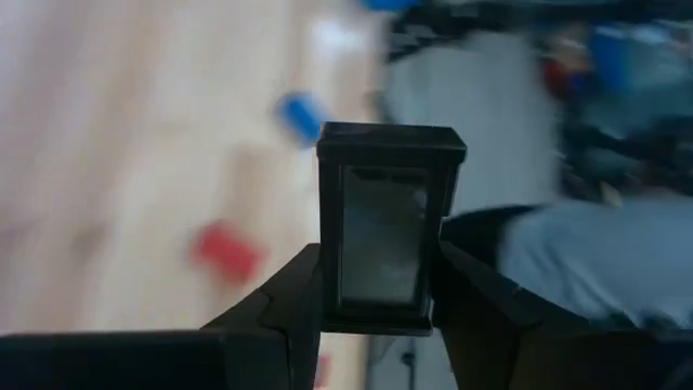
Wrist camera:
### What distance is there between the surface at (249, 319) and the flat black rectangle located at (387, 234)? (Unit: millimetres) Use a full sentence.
The vector from the surface at (249, 319) to the flat black rectangle located at (387, 234) has a length of 45 millimetres.

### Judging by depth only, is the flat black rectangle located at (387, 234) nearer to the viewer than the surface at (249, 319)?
Nope.

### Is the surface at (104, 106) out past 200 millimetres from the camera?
Yep.

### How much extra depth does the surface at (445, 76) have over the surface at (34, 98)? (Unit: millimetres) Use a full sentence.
The extra depth of the surface at (445, 76) over the surface at (34, 98) is 2625 millimetres.

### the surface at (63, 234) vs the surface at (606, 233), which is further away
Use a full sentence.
From the camera's viewpoint, the farther of the surface at (63, 234) and the surface at (606, 233) is the surface at (606, 233).

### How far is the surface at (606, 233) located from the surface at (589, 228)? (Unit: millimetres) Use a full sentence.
Going straight from the surface at (606, 233) to the surface at (589, 228) covers 35 millimetres.

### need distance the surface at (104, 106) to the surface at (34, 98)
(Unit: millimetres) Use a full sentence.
The distance of the surface at (104, 106) from the surface at (34, 98) is about 41 millimetres.

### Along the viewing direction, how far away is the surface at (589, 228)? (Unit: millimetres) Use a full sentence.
The scene depth at the surface at (589, 228) is 774 millimetres.

